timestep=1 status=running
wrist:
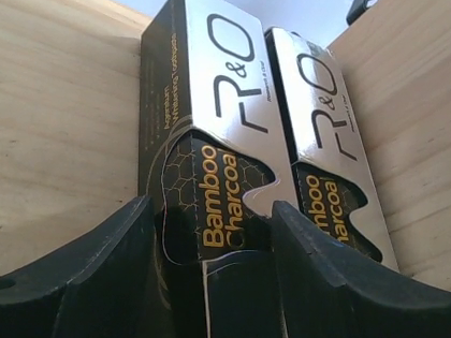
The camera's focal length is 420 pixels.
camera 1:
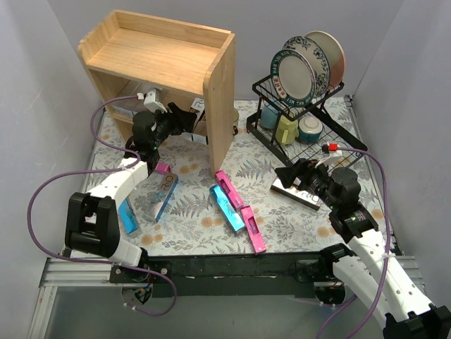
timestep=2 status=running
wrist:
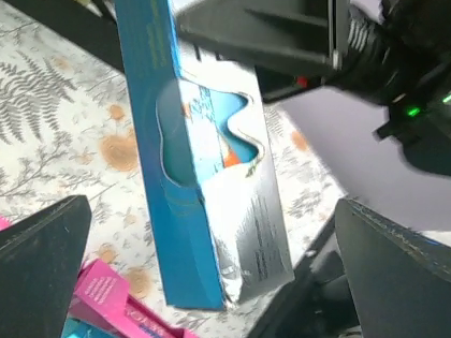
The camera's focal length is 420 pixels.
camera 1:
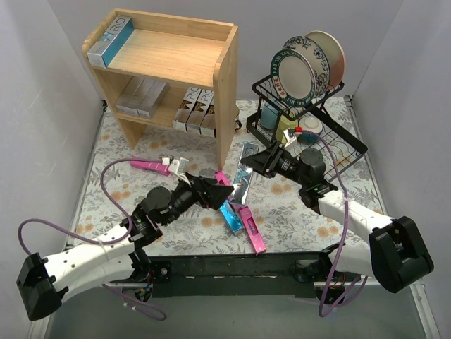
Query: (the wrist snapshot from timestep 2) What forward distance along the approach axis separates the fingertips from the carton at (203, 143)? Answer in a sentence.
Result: Ignoring sideways offset, the carton at (203, 143) is ahead of the fingertips along the gripper's axis by 4.5 cm.
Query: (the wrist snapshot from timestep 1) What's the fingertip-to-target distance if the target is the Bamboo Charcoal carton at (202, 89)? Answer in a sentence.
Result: From the fingertips, the distance to the Bamboo Charcoal carton at (202, 89) comes to 4.6 cm.
